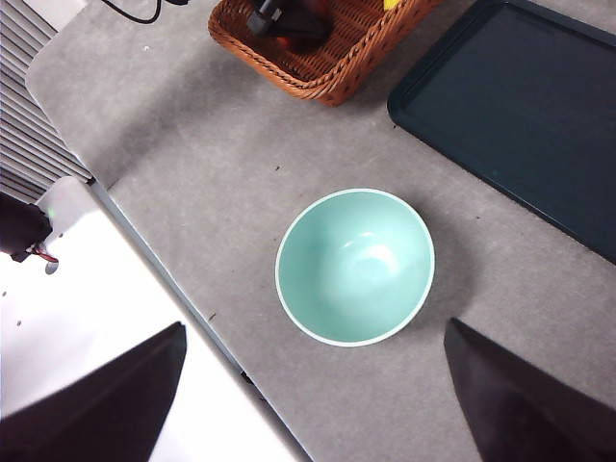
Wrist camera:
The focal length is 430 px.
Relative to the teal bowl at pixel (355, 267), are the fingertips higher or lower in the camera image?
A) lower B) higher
A)
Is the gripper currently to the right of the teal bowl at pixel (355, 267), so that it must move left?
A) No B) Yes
A)
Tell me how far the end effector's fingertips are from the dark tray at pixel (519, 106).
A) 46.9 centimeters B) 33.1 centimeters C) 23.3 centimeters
B)
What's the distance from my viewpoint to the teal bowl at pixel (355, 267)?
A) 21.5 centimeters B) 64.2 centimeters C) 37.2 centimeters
C)
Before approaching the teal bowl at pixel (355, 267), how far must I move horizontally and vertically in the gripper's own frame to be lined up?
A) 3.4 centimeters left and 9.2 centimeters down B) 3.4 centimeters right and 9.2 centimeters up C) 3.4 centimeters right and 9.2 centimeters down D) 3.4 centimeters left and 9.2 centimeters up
C)
